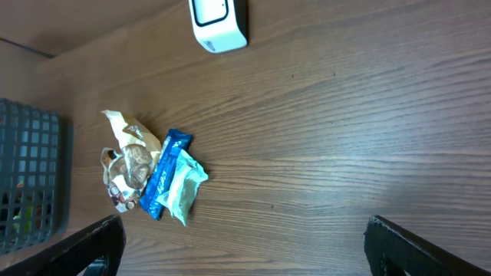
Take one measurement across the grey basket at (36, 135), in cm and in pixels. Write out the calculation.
Physical size ≈ 34.1 cm
Edges: (36, 109), (36, 243)
Size in the image = 243 - 109 = 134 px
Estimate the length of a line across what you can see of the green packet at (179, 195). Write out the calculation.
Physical size ≈ 10.8 cm
Edges: (170, 213), (196, 162)
Size in the image = √((196 - 170)² + (213 - 162)²) = 57 px
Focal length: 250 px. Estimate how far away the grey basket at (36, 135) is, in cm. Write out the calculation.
Depth = focal length × physical size / size in the image = 250 × 34.1 / 134 = 63.6 cm
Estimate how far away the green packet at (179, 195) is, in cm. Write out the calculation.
Depth = focal length × physical size / size in the image = 250 × 10.8 / 57 = 47.4 cm
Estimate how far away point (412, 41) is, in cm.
34.2
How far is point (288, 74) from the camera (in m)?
0.424
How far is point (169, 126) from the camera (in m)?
0.543
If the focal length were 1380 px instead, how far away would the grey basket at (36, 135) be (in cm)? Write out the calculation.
Depth = focal length × physical size / size in the image = 1380 × 34.1 / 134 = 351.2 cm
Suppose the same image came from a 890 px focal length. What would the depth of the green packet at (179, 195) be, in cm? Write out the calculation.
Depth = focal length × physical size / size in the image = 890 × 10.8 / 57 = 168.6 cm
